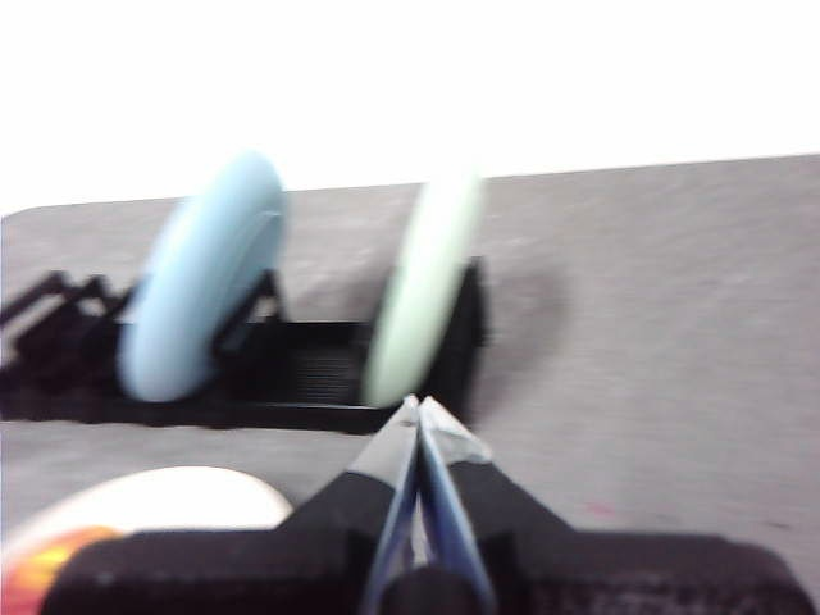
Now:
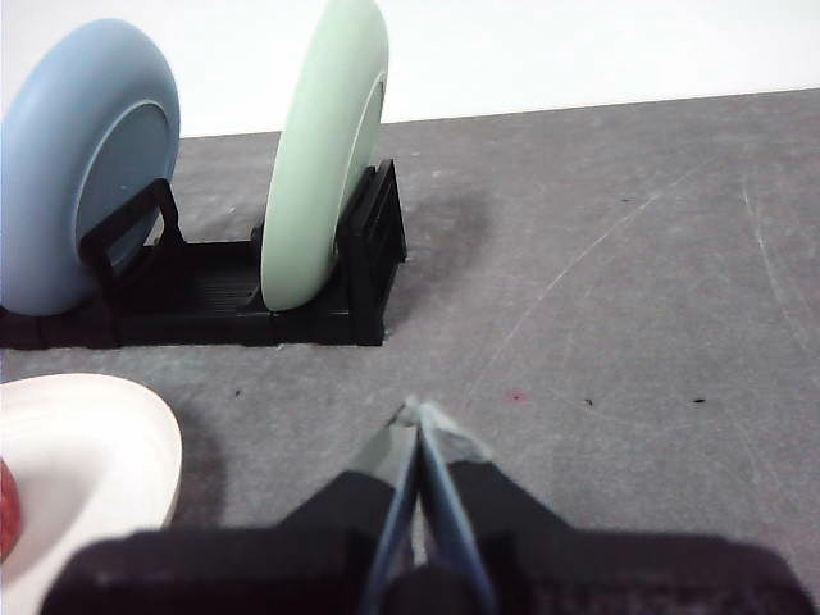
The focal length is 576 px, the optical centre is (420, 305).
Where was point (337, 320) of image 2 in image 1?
hidden
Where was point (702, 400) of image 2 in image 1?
[787, 526]
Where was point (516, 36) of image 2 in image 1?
[595, 98]
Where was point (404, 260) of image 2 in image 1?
[486, 344]
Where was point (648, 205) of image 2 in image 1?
[732, 290]
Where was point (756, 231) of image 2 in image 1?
out of view
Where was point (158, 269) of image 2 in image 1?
[265, 349]
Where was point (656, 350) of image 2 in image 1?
[741, 465]
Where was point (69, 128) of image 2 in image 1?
[207, 258]
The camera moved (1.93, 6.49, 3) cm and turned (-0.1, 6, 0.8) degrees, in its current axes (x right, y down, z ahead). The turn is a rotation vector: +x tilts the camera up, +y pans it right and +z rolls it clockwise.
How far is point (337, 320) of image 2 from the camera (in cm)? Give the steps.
Same point in image 1: hidden, so can't triangulate
Estimated depth ≈ 35.5 cm
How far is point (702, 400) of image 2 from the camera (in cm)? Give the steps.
Same point in image 1: (787, 526)
Lens distortion: small
Without the rotation = (787, 526) rotated by (0.1, -6, -0.8) degrees = (710, 508)
Disparity in y = 508 - 400 = 108 px
Pixels from centre = 508 - 305 = 203 px
Depth = (focal length · move down - pixels from centre · move ahead) / disparity = (576 · 6.49 - 203 · 3) / 108 = (3738.24 - 609) / 108 = 3129.24 / 108 = 29.0 cm
